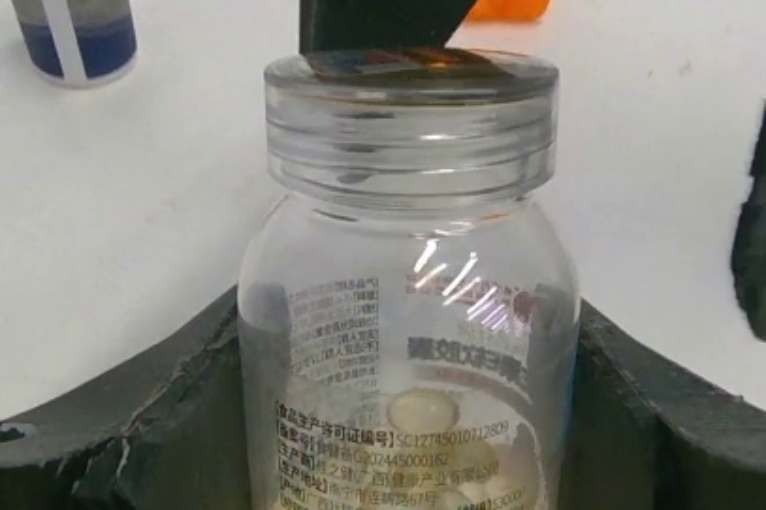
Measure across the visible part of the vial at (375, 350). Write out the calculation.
Real size ≈ 4.6 cm
Edge pixels: (243, 350), (573, 350)
Size in the image = 573 − 243 = 330 px
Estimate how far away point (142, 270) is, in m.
0.30
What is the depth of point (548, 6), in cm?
45.6
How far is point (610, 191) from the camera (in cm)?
36.2
